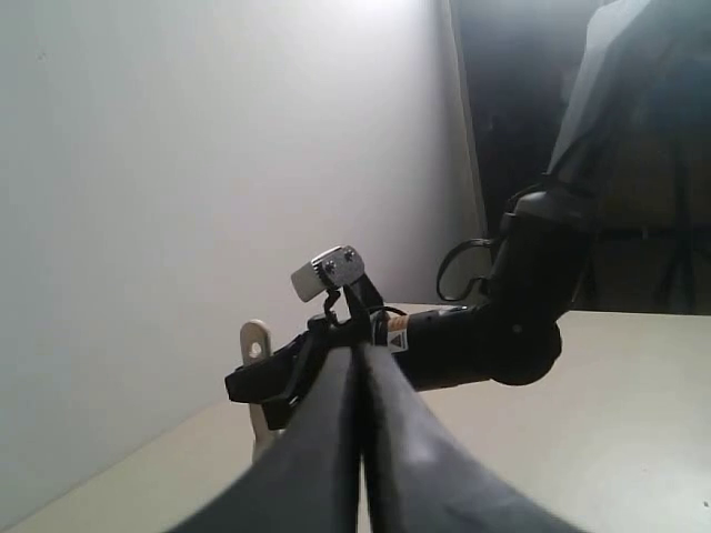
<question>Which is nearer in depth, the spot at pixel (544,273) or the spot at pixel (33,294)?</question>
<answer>the spot at pixel (544,273)</answer>
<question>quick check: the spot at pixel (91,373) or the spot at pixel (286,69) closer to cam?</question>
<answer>the spot at pixel (91,373)</answer>
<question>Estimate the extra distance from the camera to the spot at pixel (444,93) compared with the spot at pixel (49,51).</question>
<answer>30.0 inches</answer>
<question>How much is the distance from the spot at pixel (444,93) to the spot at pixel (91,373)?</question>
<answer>42.3 inches</answer>
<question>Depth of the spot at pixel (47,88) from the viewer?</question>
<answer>25.4 inches</answer>
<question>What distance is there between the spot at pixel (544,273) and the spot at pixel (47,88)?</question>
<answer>23.6 inches</answer>
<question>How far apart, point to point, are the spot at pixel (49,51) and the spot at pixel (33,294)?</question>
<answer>11.2 inches</answer>
